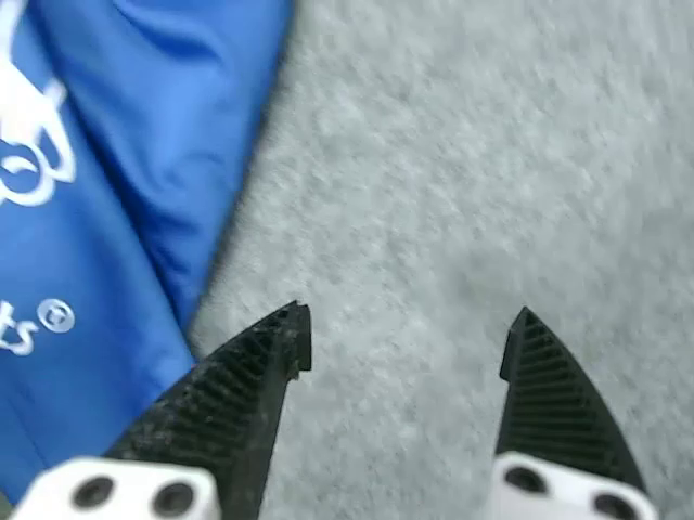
As far as I can tell, the spot at (301,122) is 195 mm from the camera.
From where the picture was taken, the spot at (425,106) is about 193 mm away.
The camera is separated from the spot at (118,388) by 205 mm.
Along the camera's viewing axis, the spot at (343,363) is 212 mm out.
Seen from the camera, the spot at (283,329) lies at a depth of 121 mm.
Along the camera's viewing axis, the spot at (667,372) is 213 mm out.
The spot at (176,41) sits 188 mm from the camera.
The distance separating the spot at (667,372) and the spot at (176,41) is roughly 244 mm.
